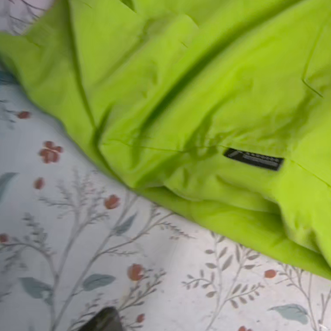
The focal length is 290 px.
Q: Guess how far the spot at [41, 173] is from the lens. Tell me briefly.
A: Estimated at 0.262 meters.
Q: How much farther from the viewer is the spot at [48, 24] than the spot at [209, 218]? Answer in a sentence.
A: It's 0.056 meters farther away.
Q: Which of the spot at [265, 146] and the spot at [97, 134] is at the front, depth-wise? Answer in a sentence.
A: The spot at [265, 146] is in front.
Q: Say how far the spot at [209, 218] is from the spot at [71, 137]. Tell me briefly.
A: approx 0.125 meters
